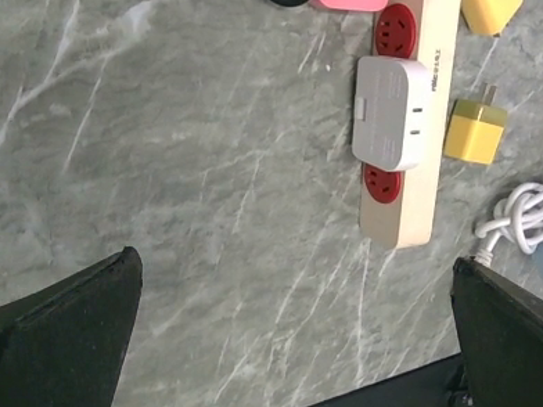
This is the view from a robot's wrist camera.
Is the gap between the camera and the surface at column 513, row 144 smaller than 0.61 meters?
Yes.

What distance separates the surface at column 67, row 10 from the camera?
0.242 meters.

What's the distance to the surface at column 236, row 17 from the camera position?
0.287 meters.

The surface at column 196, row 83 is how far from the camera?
0.286 meters.

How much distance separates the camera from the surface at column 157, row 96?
0.276 meters.

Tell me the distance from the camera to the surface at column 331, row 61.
0.332 meters.

